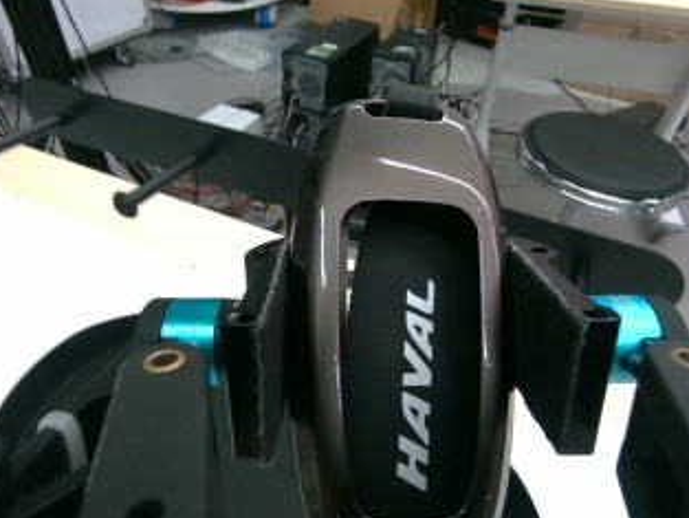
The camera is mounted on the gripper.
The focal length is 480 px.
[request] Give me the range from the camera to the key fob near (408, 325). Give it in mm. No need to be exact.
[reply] 90
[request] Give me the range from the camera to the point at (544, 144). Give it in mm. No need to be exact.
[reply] 931
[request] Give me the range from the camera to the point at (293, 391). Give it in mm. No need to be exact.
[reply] 91
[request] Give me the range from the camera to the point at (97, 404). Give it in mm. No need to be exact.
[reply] 69
